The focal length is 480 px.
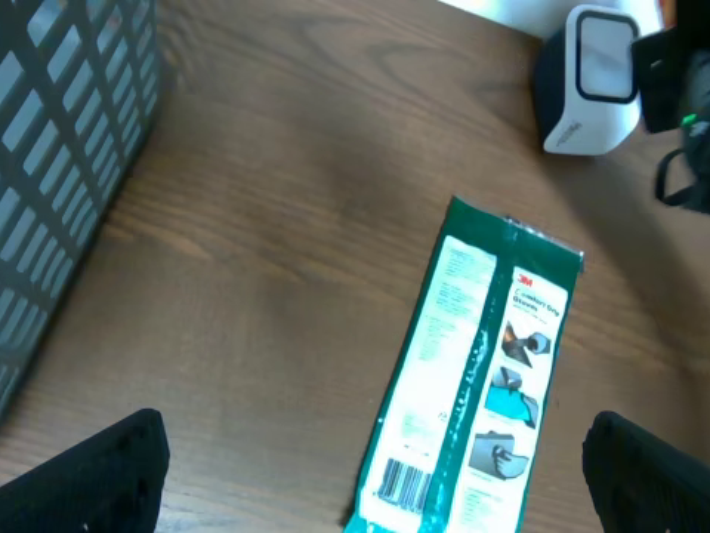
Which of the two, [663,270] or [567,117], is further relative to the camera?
[663,270]

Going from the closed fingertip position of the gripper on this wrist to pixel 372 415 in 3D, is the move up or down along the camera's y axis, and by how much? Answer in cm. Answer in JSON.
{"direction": "down", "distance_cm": 8.5}

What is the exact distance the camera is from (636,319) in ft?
1.515

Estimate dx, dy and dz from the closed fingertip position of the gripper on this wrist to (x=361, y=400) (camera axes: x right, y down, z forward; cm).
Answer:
(0.3, 7.3, 28.9)

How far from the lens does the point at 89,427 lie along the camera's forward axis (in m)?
0.341

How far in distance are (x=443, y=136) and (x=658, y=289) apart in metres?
0.271

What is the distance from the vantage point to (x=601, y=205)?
1.620 feet

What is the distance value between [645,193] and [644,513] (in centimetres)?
52.7

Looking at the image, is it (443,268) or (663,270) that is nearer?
(443,268)

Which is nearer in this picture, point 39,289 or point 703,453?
point 39,289

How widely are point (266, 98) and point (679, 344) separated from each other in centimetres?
46.8

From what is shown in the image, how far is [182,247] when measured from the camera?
1.282ft

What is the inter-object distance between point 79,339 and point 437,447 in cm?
28.2

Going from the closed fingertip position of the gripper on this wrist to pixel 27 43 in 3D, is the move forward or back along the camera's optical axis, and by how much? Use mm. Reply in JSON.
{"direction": "forward", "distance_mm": 105}

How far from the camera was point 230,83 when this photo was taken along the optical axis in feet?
1.458

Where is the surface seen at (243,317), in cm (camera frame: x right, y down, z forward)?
(-8.8, 4.0, 38.4)

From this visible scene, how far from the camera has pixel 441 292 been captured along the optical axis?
42.2 centimetres

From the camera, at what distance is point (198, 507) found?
13.39 inches

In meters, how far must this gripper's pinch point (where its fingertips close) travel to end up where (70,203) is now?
0.286

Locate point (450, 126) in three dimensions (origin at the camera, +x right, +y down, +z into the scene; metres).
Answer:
(0.097, -0.141, 0.482)

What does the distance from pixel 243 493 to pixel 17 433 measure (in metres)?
0.158

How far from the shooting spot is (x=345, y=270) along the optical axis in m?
0.414

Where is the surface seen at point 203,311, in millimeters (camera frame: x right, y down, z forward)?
(-118, 35, 380)

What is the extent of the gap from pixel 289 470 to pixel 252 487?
0.094ft

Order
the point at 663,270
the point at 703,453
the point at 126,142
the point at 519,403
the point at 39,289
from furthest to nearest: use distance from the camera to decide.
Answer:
the point at 663,270, the point at 703,453, the point at 519,403, the point at 126,142, the point at 39,289

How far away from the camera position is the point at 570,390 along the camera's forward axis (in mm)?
425

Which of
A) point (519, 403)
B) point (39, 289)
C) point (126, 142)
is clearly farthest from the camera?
point (519, 403)
